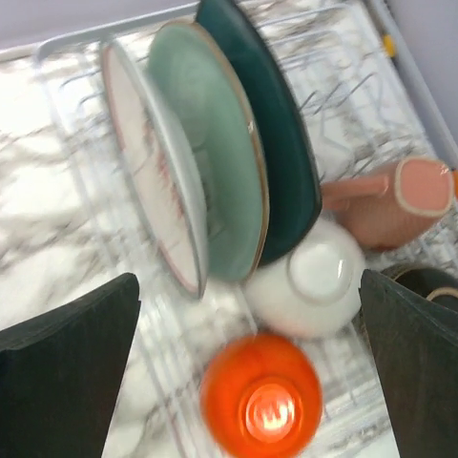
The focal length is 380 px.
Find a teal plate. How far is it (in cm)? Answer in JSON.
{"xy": [190, 71], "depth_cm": 25.8}
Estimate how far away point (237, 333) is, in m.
0.376
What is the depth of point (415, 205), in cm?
29.2
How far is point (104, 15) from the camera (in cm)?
41.9
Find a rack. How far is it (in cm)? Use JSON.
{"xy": [362, 119], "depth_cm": 45.1}
